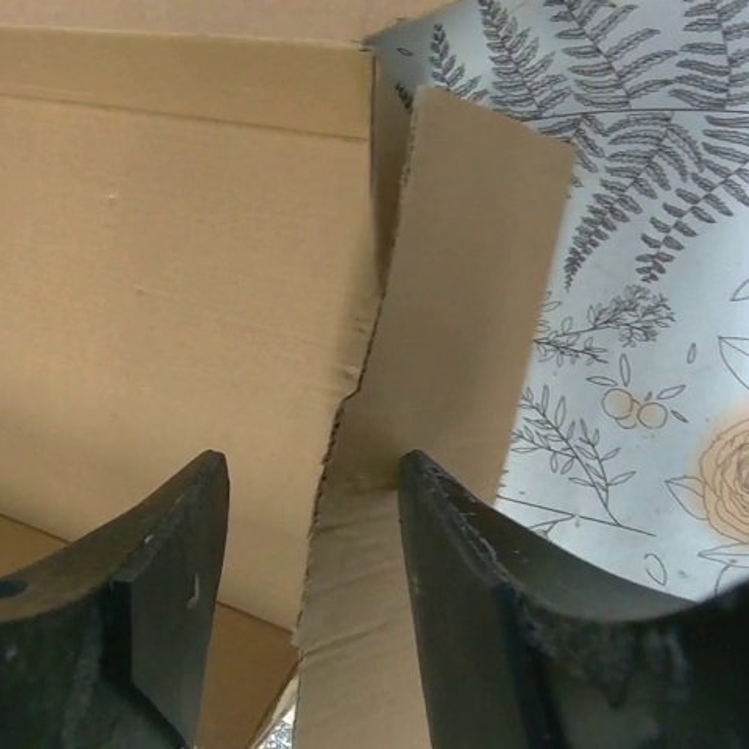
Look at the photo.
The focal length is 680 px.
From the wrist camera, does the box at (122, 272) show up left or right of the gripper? left
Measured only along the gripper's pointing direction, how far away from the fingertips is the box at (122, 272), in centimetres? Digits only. 11.2
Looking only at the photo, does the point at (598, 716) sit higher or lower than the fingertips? lower
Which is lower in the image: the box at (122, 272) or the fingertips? the fingertips
